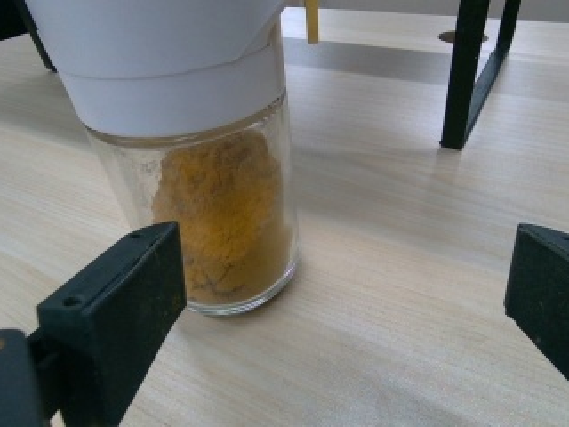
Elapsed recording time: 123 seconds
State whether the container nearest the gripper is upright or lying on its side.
Upright
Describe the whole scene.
A clear glass jar with a white top and yellowish-brown powder inside stands on a light wood-grain surface. Two dark gripper fingers reach in from the left and right edges. Behind the jar are a black frame-like leg and the end of a yellow object.
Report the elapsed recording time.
123 seconds
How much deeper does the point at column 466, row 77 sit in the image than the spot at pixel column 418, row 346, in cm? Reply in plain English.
The depth of the point at column 466, row 77 exceeds that of the spot at pixel column 418, row 346 by 5.6 centimetres.
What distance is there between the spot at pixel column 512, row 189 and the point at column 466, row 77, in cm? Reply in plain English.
A string stretched from the spot at pixel column 512, row 189 to the point at column 466, row 77 would measure 5.9 centimetres.
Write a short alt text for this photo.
A glass jar of yellow-brown powder with a white lid stands on a pale wood-grain table near two dark gripper fingers.
